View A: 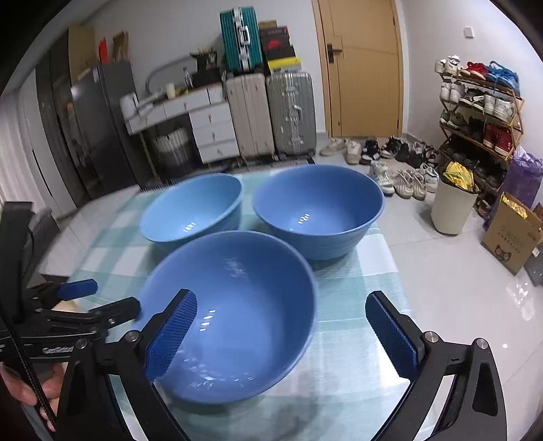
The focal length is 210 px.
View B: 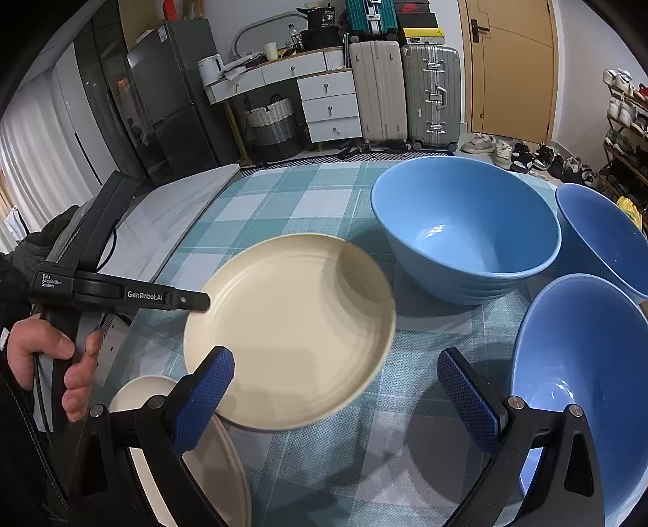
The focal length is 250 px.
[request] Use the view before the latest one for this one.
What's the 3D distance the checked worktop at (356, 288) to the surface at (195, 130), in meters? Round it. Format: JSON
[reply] {"value_m": 1.72}
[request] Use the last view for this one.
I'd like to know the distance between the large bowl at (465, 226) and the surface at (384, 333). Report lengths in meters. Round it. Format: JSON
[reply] {"value_m": 0.16}
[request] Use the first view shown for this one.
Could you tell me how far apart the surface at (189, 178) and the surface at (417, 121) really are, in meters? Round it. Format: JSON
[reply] {"value_m": 2.38}
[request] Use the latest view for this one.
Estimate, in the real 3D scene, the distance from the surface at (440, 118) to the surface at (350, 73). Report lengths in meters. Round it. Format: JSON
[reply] {"value_m": 0.61}
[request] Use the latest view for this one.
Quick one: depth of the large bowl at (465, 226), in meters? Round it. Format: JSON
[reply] {"value_m": 0.25}
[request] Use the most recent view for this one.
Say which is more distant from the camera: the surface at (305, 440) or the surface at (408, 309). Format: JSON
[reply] {"value": "surface at (408, 309)"}
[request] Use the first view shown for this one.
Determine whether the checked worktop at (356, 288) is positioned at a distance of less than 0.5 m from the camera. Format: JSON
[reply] {"value": true}
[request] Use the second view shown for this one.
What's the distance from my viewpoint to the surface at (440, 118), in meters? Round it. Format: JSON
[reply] {"value_m": 1.19}
